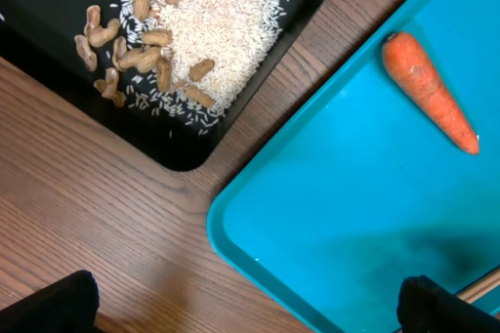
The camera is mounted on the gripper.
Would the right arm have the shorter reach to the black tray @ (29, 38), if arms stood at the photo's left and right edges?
No.
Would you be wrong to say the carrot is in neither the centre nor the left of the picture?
No.
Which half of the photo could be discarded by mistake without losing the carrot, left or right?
Left.
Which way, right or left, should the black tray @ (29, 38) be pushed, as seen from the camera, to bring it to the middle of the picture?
Right.
